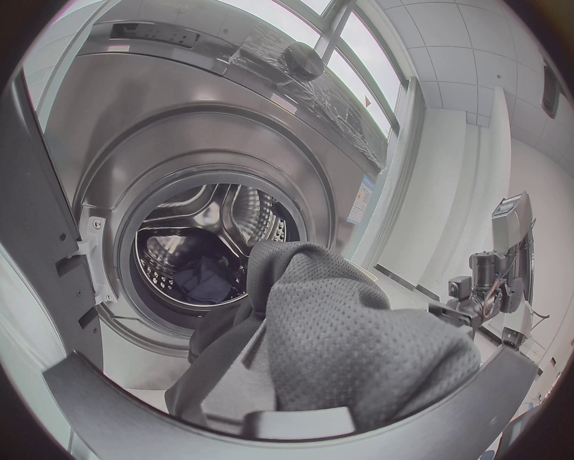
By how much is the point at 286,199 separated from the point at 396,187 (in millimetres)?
1927

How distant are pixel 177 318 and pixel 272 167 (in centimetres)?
31.5

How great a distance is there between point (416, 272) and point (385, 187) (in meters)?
1.26

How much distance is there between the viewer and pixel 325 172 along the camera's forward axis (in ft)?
0.79

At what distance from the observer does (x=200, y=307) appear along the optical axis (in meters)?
0.30

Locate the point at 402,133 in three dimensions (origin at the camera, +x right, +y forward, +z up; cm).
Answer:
(142.5, 145.4, 118.3)

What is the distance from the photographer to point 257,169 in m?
0.19

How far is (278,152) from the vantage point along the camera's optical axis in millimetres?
197

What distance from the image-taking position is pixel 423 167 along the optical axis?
1.70 m

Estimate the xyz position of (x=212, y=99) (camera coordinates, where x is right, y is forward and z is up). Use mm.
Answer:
(-78, 124, 136)

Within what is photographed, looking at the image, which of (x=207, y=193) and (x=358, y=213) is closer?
(x=358, y=213)

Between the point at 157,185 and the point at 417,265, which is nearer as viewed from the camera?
the point at 157,185

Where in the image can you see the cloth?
(334, 335)

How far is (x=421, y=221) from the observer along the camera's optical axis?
173.3cm

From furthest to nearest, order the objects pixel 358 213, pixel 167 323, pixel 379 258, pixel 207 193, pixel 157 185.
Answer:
pixel 379 258, pixel 207 193, pixel 358 213, pixel 167 323, pixel 157 185

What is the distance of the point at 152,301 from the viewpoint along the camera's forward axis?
0.650 ft

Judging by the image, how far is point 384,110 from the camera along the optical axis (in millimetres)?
1329

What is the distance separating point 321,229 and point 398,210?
217.8 centimetres
